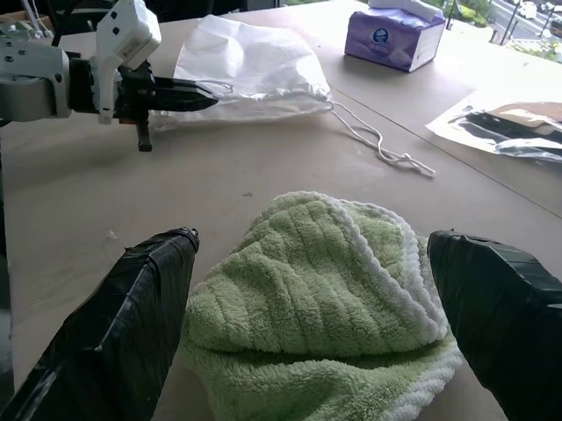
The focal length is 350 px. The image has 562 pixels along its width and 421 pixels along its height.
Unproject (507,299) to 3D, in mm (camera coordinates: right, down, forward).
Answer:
(45, 17, 67)

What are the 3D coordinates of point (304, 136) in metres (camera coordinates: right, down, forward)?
(0.029, -0.077, 0.355)

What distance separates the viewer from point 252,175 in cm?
30.7

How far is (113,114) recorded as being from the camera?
305mm

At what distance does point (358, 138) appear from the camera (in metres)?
0.360

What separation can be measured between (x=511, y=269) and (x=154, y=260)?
0.238 ft

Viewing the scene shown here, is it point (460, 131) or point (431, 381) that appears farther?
point (460, 131)

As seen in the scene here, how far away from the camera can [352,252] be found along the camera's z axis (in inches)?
6.81

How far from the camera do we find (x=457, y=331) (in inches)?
3.24

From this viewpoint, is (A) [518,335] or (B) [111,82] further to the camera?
(B) [111,82]

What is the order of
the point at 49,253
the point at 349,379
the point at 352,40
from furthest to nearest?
the point at 352,40, the point at 49,253, the point at 349,379

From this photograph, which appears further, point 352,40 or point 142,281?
point 352,40

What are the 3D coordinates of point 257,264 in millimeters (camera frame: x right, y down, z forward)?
(-9, 26, 167)

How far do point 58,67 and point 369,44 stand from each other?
419 mm

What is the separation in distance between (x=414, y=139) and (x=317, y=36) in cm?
34.1

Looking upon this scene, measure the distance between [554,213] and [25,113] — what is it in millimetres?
430

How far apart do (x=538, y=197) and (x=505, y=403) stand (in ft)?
0.968

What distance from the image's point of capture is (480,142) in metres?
0.347

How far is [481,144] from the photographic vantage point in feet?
1.131

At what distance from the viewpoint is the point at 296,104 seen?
377 millimetres

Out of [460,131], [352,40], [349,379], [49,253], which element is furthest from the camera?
[352,40]

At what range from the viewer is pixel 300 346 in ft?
0.476

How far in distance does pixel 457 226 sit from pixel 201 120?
0.264m
